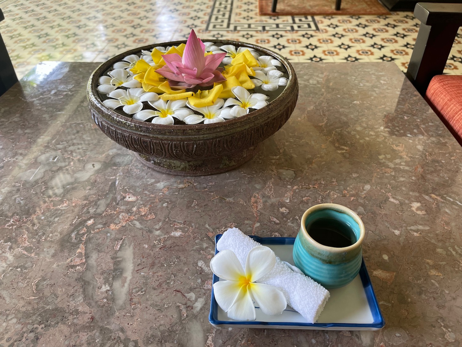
Let me know whether the white frangipani flower at (246, 284) exceeds 3cm in width.
yep
Planning a pinch grasp on the teal ceramic cup: how wide is it? Use a full sentence.
A grasp on the teal ceramic cup requires a jaw opening of about 6.9cm.
Which would measure longer end to end, the ceramic tray at (334, 311) or the white rolled towel? Use a full sentence.
Measured along its longest side, the larger of the ceramic tray at (334, 311) and the white rolled towel is the ceramic tray.
